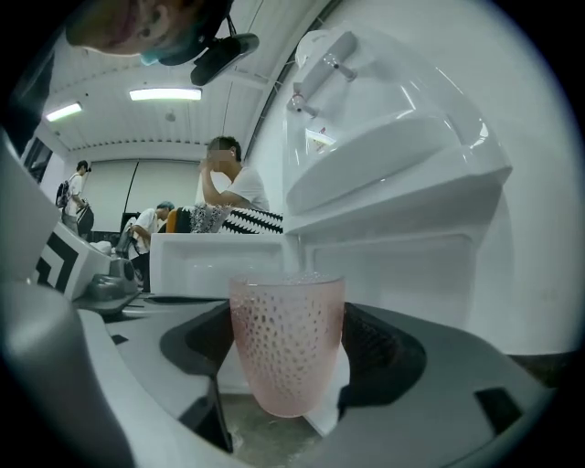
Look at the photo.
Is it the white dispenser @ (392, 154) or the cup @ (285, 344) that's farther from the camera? white dispenser
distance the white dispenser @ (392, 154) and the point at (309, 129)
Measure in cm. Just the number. 26.3
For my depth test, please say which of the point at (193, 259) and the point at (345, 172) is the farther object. point at (193, 259)
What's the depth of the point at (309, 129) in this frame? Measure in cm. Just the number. 28.2
